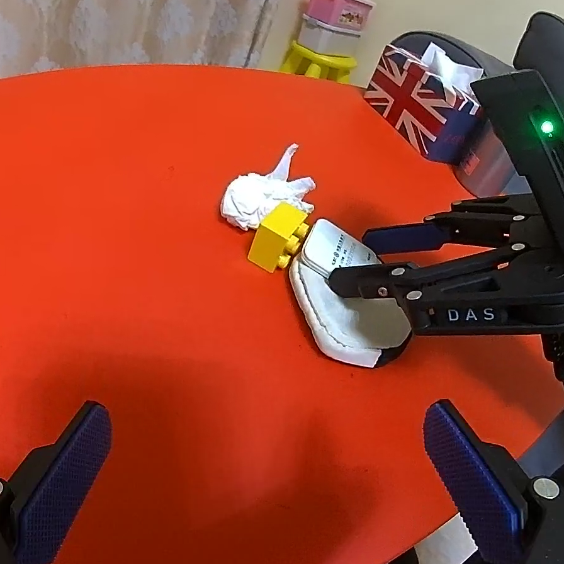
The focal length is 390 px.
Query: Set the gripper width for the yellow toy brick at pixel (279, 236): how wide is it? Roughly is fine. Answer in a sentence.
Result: The breadth of the yellow toy brick at pixel (279, 236) is about 27 mm.
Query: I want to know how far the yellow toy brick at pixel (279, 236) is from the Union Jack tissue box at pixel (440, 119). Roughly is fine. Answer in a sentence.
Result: The straight-line distance between the yellow toy brick at pixel (279, 236) and the Union Jack tissue box at pixel (440, 119) is 319 mm.
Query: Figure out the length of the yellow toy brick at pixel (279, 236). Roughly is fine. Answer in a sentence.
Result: The object referred to as the yellow toy brick at pixel (279, 236) is roughly 42 mm long.
